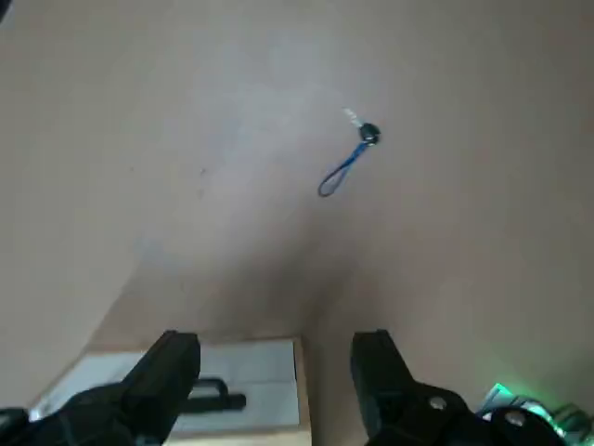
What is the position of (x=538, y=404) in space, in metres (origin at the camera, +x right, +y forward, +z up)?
(0.412, 0.614, -0.307)

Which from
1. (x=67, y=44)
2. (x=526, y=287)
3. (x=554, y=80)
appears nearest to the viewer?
(x=67, y=44)

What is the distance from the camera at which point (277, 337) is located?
572mm

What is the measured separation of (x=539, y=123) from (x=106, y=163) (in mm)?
640

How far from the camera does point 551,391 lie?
0.624m

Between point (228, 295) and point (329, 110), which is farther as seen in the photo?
point (228, 295)

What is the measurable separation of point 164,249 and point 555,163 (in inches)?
24.01

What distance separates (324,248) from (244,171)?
0.167 m

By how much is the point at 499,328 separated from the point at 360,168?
1.175 feet

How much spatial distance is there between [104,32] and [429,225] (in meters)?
0.536

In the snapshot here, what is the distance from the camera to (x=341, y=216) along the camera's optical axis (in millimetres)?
544

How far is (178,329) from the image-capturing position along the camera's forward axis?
22.22 inches

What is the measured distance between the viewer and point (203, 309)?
56.2cm

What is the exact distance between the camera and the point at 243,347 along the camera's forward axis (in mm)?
537

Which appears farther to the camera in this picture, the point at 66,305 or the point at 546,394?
the point at 546,394

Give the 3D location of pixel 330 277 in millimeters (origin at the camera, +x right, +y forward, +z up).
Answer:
(48, 562, -79)

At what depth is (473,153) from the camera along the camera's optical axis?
536 millimetres

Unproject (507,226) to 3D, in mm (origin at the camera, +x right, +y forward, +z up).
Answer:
(326, 561, 1)

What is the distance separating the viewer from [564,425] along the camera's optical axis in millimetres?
589

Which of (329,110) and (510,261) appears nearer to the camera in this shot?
(329,110)

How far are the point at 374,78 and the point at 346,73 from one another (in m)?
0.040

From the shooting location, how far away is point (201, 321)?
565 millimetres

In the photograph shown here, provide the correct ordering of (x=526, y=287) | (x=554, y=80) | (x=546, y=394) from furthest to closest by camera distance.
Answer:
1. (x=546, y=394)
2. (x=526, y=287)
3. (x=554, y=80)
